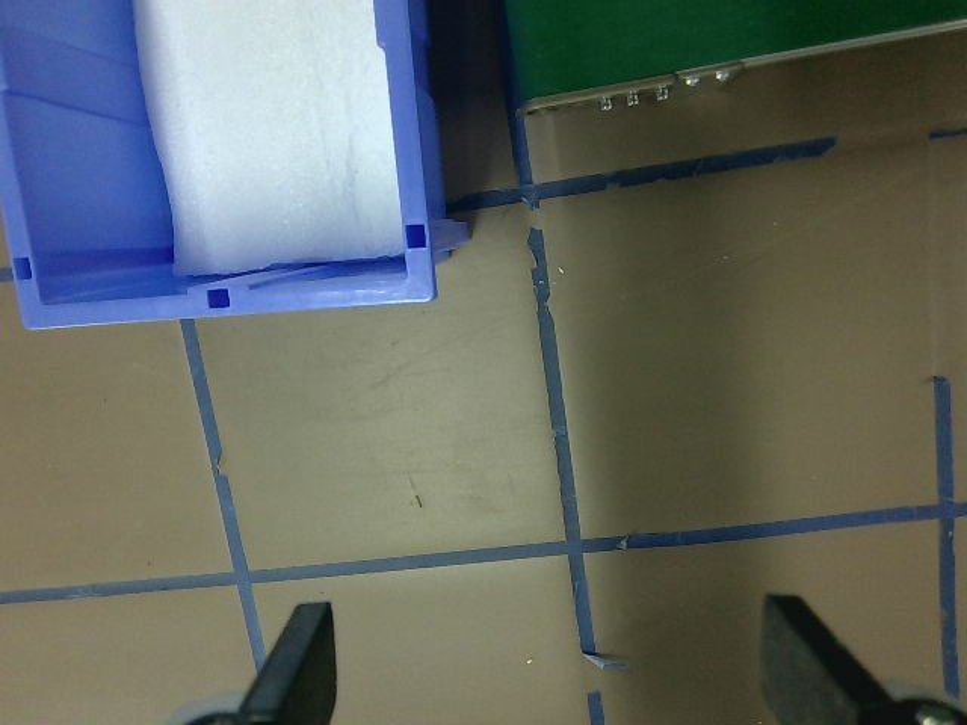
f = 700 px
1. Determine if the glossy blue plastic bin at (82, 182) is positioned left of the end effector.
yes
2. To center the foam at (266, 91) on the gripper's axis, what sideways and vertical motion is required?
left: 5.5 inches and up: 7.3 inches
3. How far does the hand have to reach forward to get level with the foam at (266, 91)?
about 10.2 inches
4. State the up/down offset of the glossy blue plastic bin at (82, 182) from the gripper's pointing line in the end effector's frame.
up: 5.0 inches
